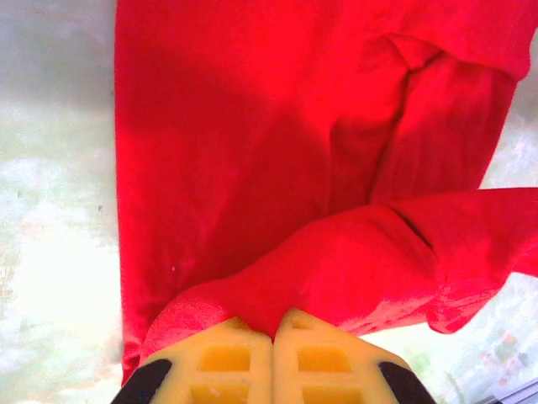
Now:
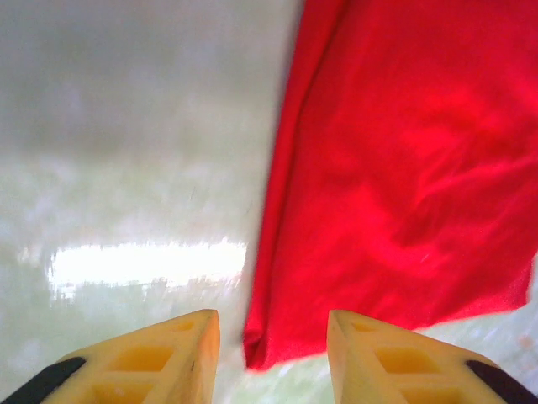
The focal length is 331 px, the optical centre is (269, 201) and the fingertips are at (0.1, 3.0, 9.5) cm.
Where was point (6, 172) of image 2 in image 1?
out of view
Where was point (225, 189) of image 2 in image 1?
[63, 186]
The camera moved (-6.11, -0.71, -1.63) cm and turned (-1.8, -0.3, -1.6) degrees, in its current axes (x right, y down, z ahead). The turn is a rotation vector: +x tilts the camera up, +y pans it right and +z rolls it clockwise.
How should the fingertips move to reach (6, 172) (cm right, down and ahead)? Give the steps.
In image 1: out of view, so can't triangulate
Depth: about 10.9 cm
Right of the camera = (x - centre x) * depth / focal length = (6 - 269) * 10.9 / 331 = -8.7 cm
Down from the camera = (y - centre y) * depth / focal length = (172 - 201) * 10.9 / 331 = -1.0 cm
Offset = (right, down, depth) - fingertips = (-8.7, -1.0, 10.9) - (0.1, 3.0, 9.5) = (-8.8, -4.0, 1.4) cm
Between the fingers? no
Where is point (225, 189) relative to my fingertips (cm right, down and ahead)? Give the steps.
In image 1: (63, 186)
Lens distortion: small
Without the rotation = (63, 186) rotated by (1.8, 0.3, 1.6) degrees = (66, 170)
Shift in x = 66 - 225 = -159 px
Pixels from centre = 66 - 269 = -203 px
Depth = (focal length * move right - pixels from centre * move ahead) / shift = (331 * (-6.11) - (-203) * (-1.63)) / (-159) = (-2022.41 - 330.89) / (-159) = -2353.3 / (-159) = 14.8 cm
Right of the camera = (x - centre x) * depth / focal length = (225 - 269) * 14.8 / 331 = -2.0 cm
Down from the camera = (y - centre y) * depth / focal length = (189 - 201) * 14.8 / 331 = -0.5 cm
Offset = (right, down, depth) - fingertips = (-2.0, -0.5, 14.8) - (0.1, 3.0, 9.5) = (-2.1, -3.5, 5.3) cm
Between the fingers? no
